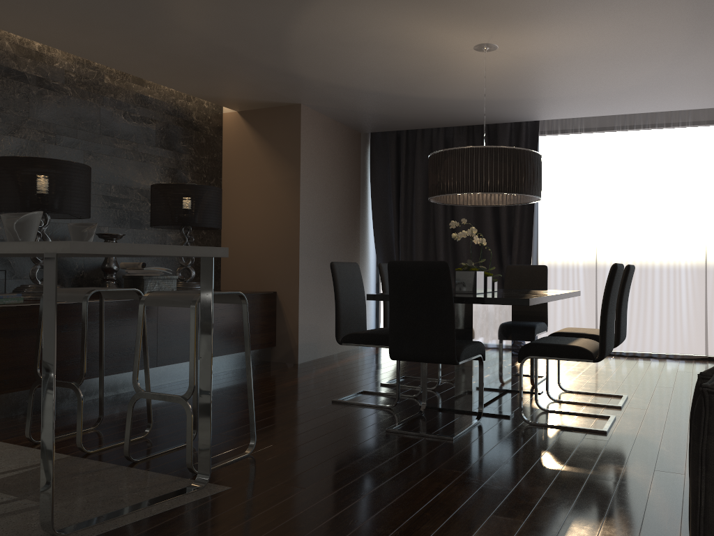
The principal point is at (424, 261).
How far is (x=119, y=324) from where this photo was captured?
4371 millimetres

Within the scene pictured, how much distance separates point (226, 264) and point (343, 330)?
2.52m

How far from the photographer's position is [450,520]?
2.25 meters

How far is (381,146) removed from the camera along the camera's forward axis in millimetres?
7403

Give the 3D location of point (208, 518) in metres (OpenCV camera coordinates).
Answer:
(-0.79, 0.94, 2.24)

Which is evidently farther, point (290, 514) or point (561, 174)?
point (561, 174)

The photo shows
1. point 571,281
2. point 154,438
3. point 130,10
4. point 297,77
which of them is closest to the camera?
point 154,438

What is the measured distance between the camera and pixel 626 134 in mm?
6614

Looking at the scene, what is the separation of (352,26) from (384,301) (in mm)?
2040

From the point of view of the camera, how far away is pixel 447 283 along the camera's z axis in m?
3.30

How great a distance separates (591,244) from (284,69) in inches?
147

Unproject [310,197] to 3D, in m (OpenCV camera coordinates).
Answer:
(-1.13, -0.64, 6.08)

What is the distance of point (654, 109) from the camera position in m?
6.01

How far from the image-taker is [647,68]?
478 centimetres

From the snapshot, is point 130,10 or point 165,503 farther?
point 130,10

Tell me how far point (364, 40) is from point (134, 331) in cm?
268

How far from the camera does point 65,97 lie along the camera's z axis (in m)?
4.74

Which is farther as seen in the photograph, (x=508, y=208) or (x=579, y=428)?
(x=508, y=208)

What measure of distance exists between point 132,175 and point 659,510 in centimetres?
482

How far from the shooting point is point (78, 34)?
4200 mm

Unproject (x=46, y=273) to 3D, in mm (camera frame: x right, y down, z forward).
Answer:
(-1276, 41, 2070)

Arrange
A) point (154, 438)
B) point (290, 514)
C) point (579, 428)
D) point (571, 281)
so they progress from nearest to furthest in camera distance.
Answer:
point (290, 514), point (154, 438), point (579, 428), point (571, 281)

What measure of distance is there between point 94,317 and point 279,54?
7.47ft
